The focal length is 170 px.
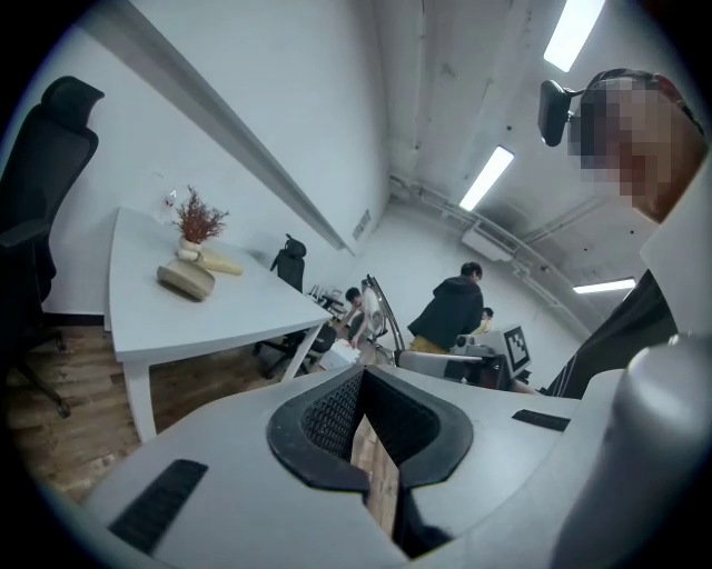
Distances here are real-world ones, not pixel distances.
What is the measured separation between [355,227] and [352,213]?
372 millimetres

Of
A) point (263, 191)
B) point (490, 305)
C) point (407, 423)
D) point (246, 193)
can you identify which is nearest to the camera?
point (407, 423)

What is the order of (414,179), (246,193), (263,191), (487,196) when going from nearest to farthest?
(246,193)
(263,191)
(487,196)
(414,179)

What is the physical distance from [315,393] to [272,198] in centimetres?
165.2

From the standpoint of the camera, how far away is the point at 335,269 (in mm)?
3412

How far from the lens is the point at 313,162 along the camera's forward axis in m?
1.276

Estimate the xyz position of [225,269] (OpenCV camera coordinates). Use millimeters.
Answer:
(-625, -66, 662)

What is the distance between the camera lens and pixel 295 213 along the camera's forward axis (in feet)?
5.464

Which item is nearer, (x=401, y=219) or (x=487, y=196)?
(x=487, y=196)

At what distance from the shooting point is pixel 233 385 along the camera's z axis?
34.70 inches

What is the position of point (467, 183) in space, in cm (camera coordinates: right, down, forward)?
(174.1, -160.9, 220.4)

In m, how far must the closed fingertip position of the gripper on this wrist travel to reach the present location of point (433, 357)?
0.110

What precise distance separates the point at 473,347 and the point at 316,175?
1738mm

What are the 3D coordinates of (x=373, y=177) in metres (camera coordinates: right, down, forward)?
(0.213, -1.659, 2.363)

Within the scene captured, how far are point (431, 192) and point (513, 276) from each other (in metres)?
2.605

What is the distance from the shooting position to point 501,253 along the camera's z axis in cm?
261.9

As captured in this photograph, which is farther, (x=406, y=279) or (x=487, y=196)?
(x=406, y=279)

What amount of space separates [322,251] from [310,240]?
1.406ft

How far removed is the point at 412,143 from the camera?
6.373 feet

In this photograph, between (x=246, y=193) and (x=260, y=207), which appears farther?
(x=260, y=207)

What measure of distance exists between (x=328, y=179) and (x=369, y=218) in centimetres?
169.5

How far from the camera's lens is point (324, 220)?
2024 mm

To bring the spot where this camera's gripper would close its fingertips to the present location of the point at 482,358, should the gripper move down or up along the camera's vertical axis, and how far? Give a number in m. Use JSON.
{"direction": "down", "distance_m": 0.042}

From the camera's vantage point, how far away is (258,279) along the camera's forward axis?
892mm

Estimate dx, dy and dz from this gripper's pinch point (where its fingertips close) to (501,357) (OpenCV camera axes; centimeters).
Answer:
(16.8, 3.9, 5.3)

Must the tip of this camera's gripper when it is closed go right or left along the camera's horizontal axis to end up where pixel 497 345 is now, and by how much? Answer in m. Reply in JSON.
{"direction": "right", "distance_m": 0.171}

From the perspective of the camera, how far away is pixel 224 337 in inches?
13.51
